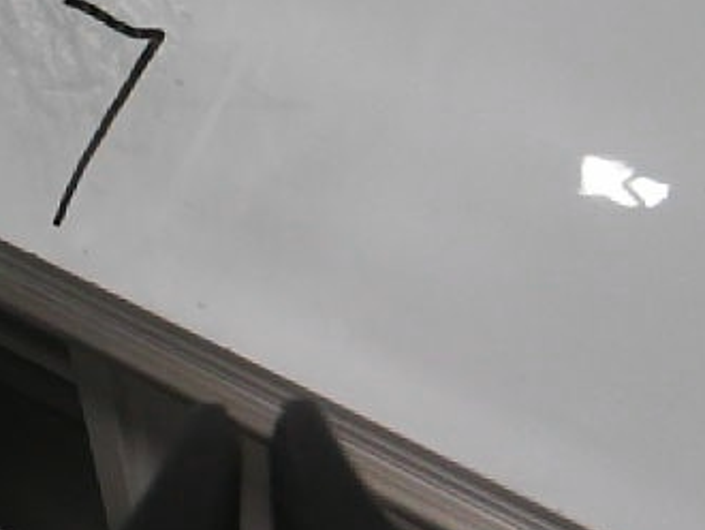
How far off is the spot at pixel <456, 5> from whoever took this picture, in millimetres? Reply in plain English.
The spot at pixel <456, 5> appears at a camera distance of 274 millimetres.

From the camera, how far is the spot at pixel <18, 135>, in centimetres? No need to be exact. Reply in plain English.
The distance between the lens and the spot at pixel <18, 135> is 32 centimetres.

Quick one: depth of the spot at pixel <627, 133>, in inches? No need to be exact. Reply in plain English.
The depth of the spot at pixel <627, 133> is 10 inches.

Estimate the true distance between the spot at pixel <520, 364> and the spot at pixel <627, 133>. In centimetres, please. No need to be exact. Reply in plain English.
The direct distance between the spot at pixel <520, 364> and the spot at pixel <627, 133> works out to 6 centimetres.

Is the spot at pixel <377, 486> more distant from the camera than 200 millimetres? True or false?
True

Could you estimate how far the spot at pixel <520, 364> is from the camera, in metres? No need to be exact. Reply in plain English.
The depth of the spot at pixel <520, 364> is 0.28 metres.

